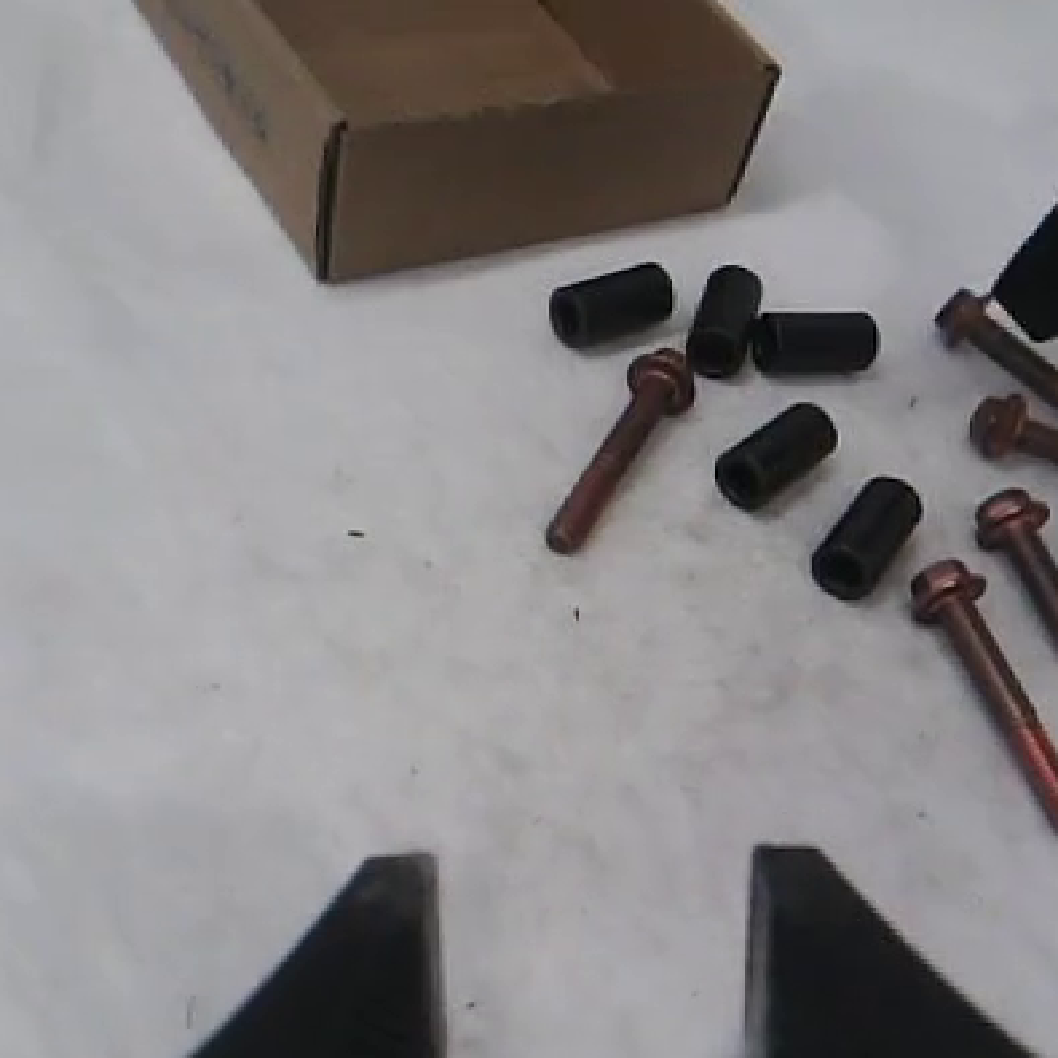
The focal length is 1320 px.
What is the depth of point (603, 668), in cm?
31.4
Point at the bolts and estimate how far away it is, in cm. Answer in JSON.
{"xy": [1000, 695], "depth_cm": 32.8}
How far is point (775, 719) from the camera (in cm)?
31.6
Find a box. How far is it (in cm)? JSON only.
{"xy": [499, 121], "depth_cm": 35.9}
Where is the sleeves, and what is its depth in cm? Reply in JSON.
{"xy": [778, 451], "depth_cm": 35.5}
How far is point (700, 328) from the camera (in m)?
0.38
